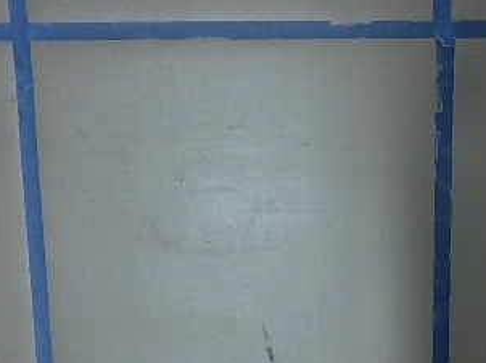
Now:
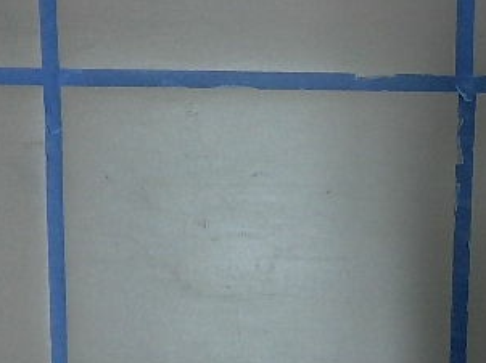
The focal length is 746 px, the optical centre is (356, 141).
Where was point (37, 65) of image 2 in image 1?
[5, 20]
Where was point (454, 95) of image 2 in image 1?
[432, 41]
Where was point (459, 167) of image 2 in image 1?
[439, 115]
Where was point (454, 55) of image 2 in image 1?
[432, 0]
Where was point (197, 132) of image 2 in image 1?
[171, 85]
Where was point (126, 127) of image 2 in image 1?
[98, 82]
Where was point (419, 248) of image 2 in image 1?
[400, 198]
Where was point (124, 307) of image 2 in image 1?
[104, 264]
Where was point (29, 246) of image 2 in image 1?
[6, 205]
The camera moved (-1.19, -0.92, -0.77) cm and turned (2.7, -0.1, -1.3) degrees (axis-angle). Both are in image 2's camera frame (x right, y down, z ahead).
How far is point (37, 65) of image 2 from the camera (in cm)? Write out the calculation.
Match in image 1: (5, 20)
Lens distortion: small
Without the rotation = (5, 20) rotated by (-2.7, 0.1, 1.3) degrees = (11, 48)
Shift in x = 11 - 37 = -26 px
Pixels from centre = 11 - 356 = -345 px
Depth = (focal length * move right - pixels from centre * move ahead) / shift = (746 * (-1.19) - (-345) * (-0.77)) / (-26) = (-887.74 - 265.65) / (-26) = -1153.39 / (-26) = 44.4 cm
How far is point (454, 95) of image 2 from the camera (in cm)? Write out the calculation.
Match in image 1: (432, 41)
Lens distortion: small
Without the rotation = (432, 41) rotated by (-2.7, 0.1, 1.3) degrees = (435, 78)
Shift in x = 435 - 454 = -19 px
Pixels from centre = 435 - 356 = 79 px
Depth = (focal length * move right - pixels from centre * move ahead) / shift = (746 * (-1.19) - 79 * (-0.77)) / (-19) = (-887.74 - (-60.83)) / (-19) = -826.91 / (-19) = 43.5 cm
